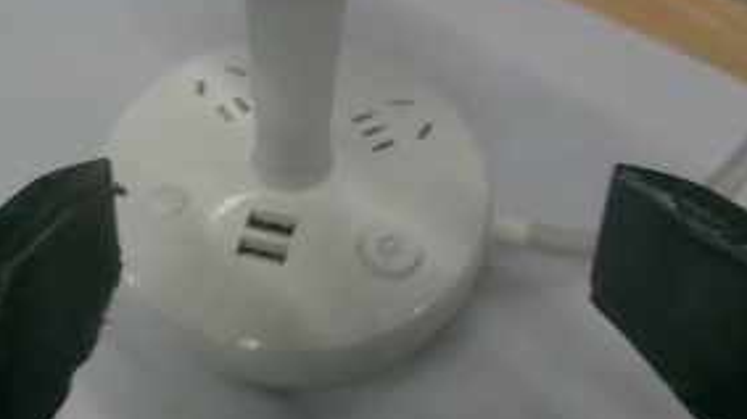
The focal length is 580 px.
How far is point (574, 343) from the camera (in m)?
0.167
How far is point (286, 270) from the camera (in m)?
0.147
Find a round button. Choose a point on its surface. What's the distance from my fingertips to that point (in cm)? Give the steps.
Where the fingertips would meet: pixel (342, 193), depth ≈ 11.2 cm
Round button: pixel (389, 246), depth ≈ 15.1 cm
Ahead = object depth - fingertip depth = 15.1 - 11.2 = 3.9 cm
Right of the fingertips ≈ 1.5 cm
Down from the fingertips ≈ 1.6 cm
Distance = sqrt(ahead^2 + right^2 + down^2) = sqrt(3.9^2 + 1.5^2 + 1.6^2) = 4.5 cm
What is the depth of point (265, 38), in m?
0.126
